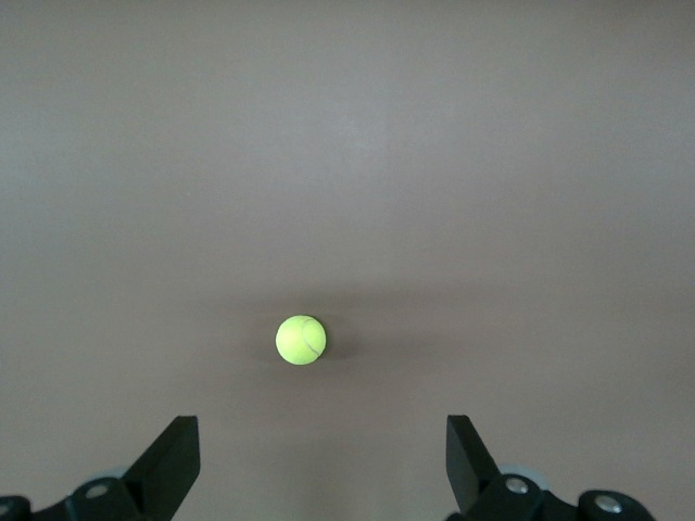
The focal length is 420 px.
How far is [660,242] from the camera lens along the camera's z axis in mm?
582

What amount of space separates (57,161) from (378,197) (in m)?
0.44

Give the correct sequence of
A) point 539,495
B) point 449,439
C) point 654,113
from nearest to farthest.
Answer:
point 539,495 < point 449,439 < point 654,113

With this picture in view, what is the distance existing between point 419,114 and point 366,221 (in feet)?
0.52

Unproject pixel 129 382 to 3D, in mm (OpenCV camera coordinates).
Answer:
(-325, 173, 615)

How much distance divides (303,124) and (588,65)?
0.38 metres

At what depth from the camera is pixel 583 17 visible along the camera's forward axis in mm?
530

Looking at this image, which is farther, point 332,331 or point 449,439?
point 332,331

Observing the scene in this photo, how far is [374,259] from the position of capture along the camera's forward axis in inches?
23.33

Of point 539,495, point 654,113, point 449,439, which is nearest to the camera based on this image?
point 539,495

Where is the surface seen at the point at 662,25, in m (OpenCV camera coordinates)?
(0.398, -0.306, 0.534)

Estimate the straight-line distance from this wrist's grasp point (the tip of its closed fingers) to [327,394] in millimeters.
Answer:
477

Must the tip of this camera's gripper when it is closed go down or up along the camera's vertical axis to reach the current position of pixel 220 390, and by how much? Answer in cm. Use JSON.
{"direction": "down", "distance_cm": 12.2}

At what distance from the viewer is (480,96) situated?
546 mm

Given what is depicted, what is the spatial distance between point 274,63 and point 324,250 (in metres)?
0.25

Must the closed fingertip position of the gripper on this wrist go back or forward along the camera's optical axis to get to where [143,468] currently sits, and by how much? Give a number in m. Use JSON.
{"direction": "back", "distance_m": 0.048}

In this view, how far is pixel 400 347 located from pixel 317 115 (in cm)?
34.3

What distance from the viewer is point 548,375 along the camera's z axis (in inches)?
24.15

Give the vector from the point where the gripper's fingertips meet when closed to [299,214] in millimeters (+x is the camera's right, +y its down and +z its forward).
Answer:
(-61, -132, 417)

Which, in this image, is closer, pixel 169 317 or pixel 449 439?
pixel 449 439

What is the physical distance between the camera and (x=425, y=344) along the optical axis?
60.9 cm

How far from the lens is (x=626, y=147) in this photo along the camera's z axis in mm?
559

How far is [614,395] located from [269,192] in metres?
0.58

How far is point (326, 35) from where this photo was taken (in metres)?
0.53

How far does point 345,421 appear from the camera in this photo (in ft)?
2.07

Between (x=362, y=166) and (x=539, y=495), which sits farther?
(x=362, y=166)

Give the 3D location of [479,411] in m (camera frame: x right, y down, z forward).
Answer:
(0.192, 0.219, 0.625)
